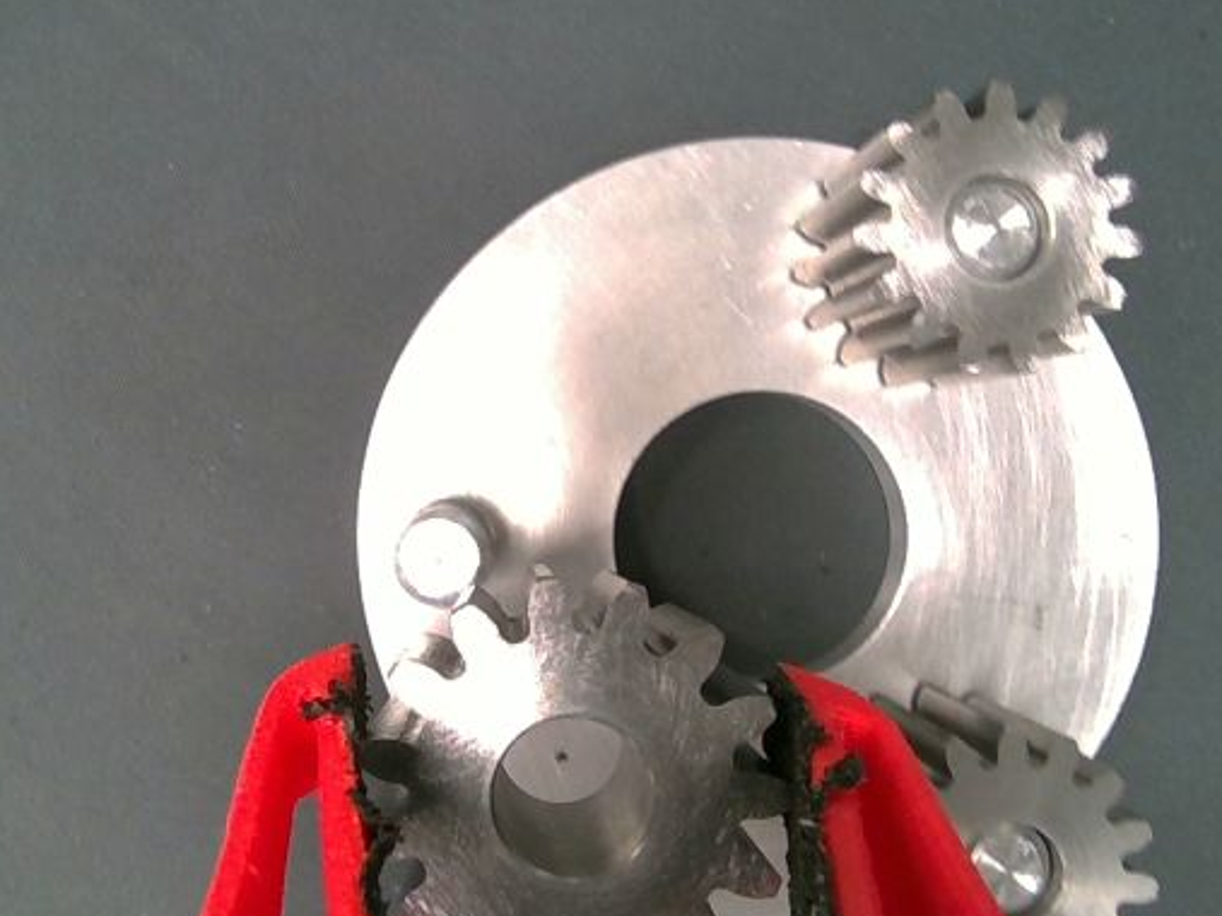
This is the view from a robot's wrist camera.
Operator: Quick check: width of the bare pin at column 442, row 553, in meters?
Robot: 0.012 meters
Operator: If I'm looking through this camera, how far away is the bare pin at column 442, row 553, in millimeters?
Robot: 132 millimeters
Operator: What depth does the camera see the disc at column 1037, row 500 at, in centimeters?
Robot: 15.8 centimeters
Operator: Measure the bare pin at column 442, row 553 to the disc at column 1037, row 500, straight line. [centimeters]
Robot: 10.4 centimeters
